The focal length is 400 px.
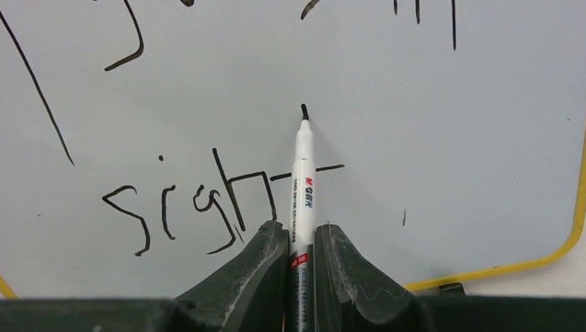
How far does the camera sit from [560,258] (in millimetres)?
255

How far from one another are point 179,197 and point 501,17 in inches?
7.07

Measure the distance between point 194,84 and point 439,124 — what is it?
12.0 cm

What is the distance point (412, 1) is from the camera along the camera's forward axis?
17.1 cm

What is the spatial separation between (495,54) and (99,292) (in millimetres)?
259

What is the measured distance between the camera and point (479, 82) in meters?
0.187

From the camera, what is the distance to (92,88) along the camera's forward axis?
191mm

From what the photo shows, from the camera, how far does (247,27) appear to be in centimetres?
17.7

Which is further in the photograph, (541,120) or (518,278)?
(518,278)

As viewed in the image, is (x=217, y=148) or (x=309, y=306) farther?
(x=217, y=148)

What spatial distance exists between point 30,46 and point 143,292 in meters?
0.150

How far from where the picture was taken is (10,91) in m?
0.192

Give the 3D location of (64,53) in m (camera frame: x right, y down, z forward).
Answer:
(-0.102, -0.050, 0.184)

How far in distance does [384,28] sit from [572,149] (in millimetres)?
122

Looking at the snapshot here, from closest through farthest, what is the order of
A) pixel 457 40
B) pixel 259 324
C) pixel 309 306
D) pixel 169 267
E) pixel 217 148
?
pixel 259 324
pixel 309 306
pixel 457 40
pixel 217 148
pixel 169 267

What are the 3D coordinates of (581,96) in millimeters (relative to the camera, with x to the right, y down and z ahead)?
(142, -34, 190)

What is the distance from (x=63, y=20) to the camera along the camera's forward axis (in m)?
0.177

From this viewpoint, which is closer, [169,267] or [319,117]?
[319,117]

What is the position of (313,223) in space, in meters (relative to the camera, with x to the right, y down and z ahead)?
(0.008, 0.021, 0.145)

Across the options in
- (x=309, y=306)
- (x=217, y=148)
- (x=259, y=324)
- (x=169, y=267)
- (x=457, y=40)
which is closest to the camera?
(x=259, y=324)

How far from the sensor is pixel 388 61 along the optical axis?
183 mm

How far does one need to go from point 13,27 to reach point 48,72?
21mm

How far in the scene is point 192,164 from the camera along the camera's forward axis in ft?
0.685
